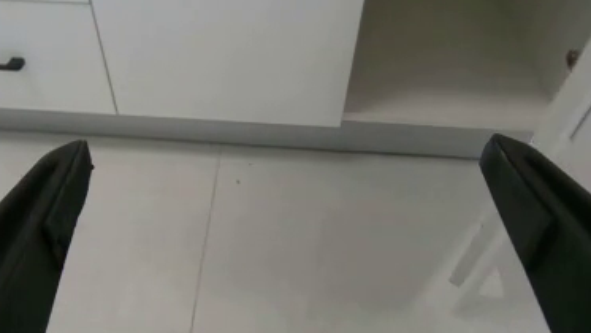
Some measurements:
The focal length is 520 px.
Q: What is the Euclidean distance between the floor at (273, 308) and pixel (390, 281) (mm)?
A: 188 millimetres.
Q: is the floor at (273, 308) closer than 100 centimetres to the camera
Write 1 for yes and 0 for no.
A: 1
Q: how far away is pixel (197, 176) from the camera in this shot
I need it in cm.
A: 92.2 centimetres.
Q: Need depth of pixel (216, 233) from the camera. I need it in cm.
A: 84.3 centimetres.
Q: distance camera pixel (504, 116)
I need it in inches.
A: 35.1 inches.
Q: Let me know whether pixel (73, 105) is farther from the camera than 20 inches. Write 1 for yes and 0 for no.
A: 1
